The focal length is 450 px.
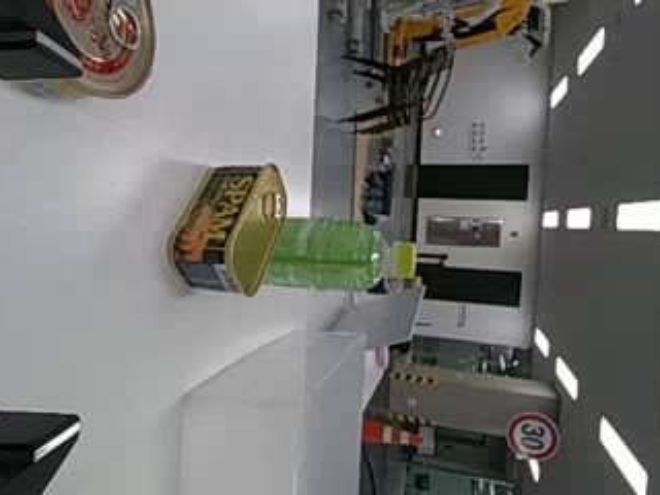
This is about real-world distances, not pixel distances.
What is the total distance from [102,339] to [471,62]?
27.403 feet

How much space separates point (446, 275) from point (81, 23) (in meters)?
8.06

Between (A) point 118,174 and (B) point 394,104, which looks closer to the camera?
(A) point 118,174

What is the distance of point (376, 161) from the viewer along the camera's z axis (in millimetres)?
5148

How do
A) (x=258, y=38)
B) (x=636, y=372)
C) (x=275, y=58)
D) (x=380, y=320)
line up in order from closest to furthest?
(x=258, y=38) → (x=275, y=58) → (x=380, y=320) → (x=636, y=372)

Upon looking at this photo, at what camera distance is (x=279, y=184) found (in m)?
0.35

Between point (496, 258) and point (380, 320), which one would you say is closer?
point (380, 320)

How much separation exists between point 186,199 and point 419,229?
7.88 meters

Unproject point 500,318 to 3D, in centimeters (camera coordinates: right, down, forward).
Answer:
(285.2, 120.2, 772.7)

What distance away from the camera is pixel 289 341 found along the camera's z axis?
0.49 m

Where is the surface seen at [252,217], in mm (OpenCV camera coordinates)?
(-55, -21, 312)

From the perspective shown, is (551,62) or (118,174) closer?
(118,174)

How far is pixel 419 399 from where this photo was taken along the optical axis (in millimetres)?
7360

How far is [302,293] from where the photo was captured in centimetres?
57.6

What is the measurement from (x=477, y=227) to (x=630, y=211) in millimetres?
3130

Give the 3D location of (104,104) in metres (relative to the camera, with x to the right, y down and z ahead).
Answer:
(-0.121, -0.077, 0.231)

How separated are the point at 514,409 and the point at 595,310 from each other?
236.8 cm

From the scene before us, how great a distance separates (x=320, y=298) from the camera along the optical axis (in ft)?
3.68

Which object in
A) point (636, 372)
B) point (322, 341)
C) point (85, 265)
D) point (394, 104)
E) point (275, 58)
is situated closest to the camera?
point (85, 265)

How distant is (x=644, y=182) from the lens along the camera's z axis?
437.6 cm

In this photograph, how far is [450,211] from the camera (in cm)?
782.3

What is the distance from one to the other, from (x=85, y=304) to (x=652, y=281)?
4898mm

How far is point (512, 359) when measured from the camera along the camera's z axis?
772.3 cm
